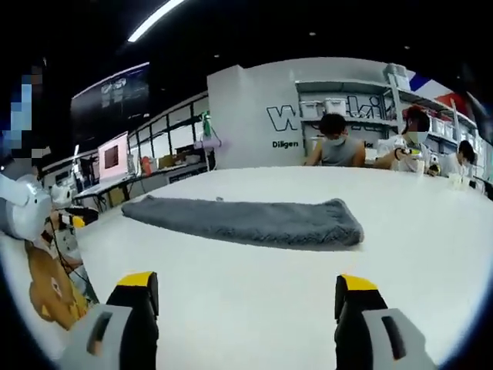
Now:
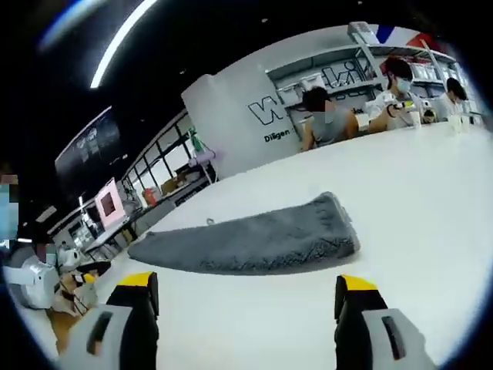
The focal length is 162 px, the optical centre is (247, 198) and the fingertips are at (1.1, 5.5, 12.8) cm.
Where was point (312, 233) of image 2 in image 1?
[327, 223]
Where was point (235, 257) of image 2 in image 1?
[257, 229]
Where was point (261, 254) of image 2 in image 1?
[283, 231]
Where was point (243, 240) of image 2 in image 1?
[259, 219]
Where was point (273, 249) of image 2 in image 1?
[292, 229]
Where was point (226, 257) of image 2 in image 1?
[245, 229]
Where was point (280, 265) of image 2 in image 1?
[299, 241]
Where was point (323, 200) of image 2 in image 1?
[333, 203]
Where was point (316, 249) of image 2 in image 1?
[332, 232]
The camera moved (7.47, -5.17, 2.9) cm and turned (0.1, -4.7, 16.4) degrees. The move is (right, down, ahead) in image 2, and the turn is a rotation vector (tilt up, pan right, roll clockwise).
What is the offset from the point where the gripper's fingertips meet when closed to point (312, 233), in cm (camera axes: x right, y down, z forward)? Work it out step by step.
Same point in image 1: (327, 223)
Lens distortion: too large to triangulate
Depth ≈ 22.9 cm
Right of the camera ≈ 10.0 cm
Down from the camera ≈ 5.3 cm
Offset = (right, down, depth) - fingertips = (10.0, 5.3, 22.9) - (1.1, 5.5, 12.8) = (8.9, -0.2, 10.1) cm
Between the fingers? no
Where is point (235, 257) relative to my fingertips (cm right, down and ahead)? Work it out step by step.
Same point in image 1: (257, 229)
Lens distortion: small
Without the rotation = (257, 229) rotated by (-0.1, 4.7, -16.4) degrees = (279, 224)
Parallax in x = 279 - 235 = 44 px
Pixels from centre = 279 - 247 = 32 px
Depth = (focal length * move right - pixels from centre * move ahead) / parallax = (162 * 7.47 - 32 * 2.9) / 44 = (1210.14 - 92.8) / 44 = 1117.34 / 44 = 25.4 cm
Right of the camera ≈ -1.9 cm
Down from the camera ≈ 9.8 cm
Offset = (right, down, depth) - fingertips = (-1.9, 9.8, 25.4) - (1.1, 5.5, 12.8) = (-3.0, 4.3, 12.6) cm
Between the fingers? no
